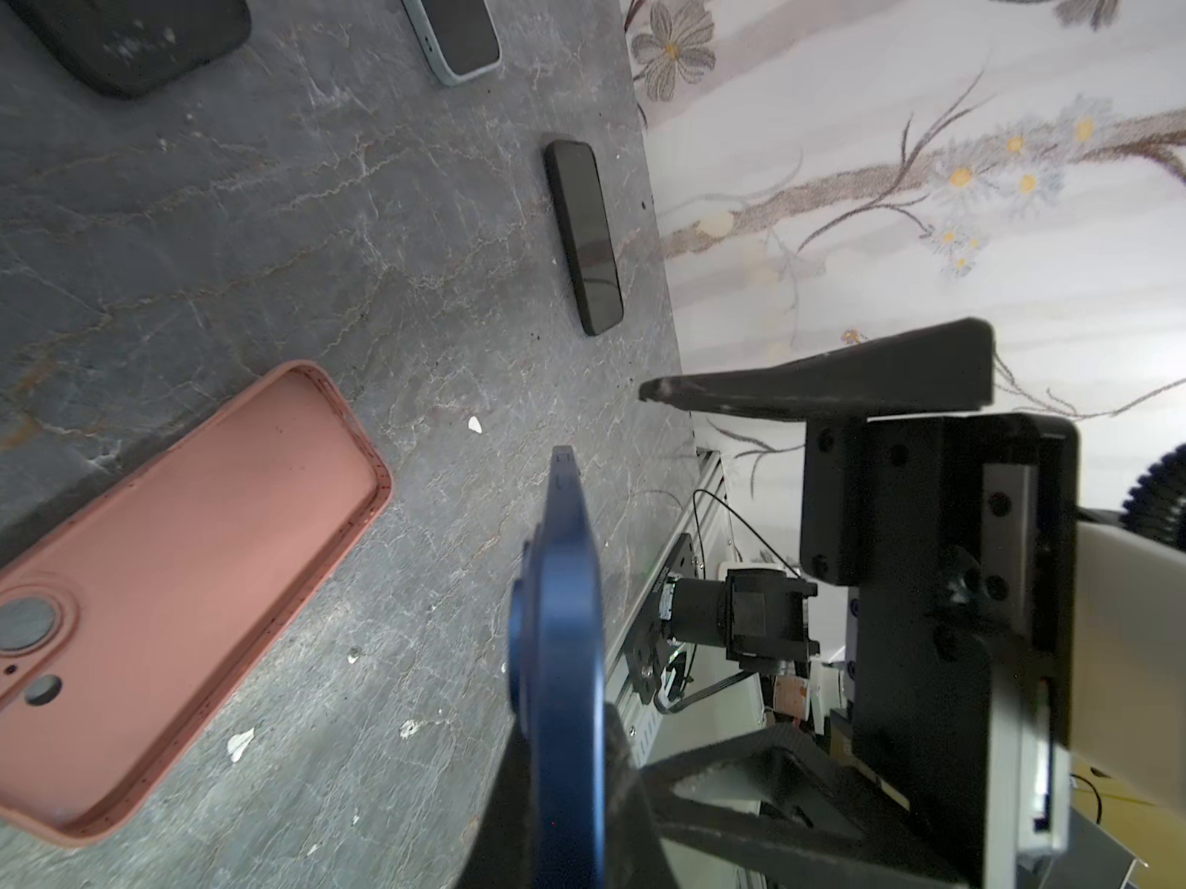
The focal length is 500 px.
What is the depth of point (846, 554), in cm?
16.0
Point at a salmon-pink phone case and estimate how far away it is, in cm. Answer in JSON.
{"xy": [47, 698], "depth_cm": 14.3}
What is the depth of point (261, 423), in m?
0.20
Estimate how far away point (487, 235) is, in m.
0.33
